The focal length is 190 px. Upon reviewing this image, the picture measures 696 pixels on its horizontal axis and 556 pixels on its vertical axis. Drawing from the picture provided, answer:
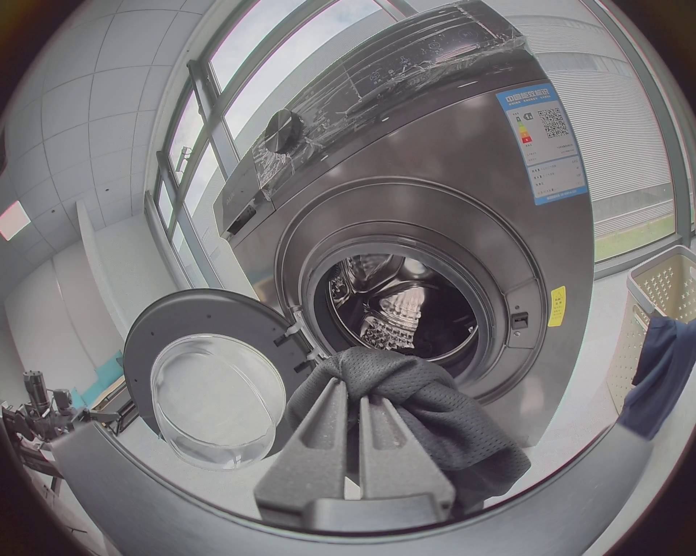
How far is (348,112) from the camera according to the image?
158 mm

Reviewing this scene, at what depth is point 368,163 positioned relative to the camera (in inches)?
7.27

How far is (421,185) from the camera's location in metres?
0.174

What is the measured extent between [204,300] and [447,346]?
1.742 ft

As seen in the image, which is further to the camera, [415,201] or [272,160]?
[272,160]

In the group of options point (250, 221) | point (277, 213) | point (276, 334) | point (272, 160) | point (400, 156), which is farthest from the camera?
point (276, 334)

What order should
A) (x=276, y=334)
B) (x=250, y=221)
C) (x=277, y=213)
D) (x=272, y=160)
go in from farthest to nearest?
(x=276, y=334) → (x=250, y=221) → (x=277, y=213) → (x=272, y=160)

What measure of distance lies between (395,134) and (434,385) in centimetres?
21.0

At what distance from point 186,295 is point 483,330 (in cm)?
49.0

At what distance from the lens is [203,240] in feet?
6.833

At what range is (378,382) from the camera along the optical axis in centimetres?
7.3

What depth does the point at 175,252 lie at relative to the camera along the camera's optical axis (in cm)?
262.8

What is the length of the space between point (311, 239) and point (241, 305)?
19.2 cm

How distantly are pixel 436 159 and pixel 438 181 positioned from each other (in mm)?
22

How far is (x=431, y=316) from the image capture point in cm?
55.7

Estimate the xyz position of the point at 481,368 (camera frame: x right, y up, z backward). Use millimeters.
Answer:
(204, -140, -234)

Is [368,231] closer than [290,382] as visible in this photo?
Yes

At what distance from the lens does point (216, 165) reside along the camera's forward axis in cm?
132.0

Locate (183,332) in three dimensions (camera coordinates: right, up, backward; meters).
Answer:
(-0.314, -0.105, -0.278)

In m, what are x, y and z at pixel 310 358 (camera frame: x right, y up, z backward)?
(-0.084, -0.181, -0.396)

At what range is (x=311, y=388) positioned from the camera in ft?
0.298

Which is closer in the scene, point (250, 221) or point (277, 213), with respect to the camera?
point (277, 213)

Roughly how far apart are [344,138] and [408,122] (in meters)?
0.070
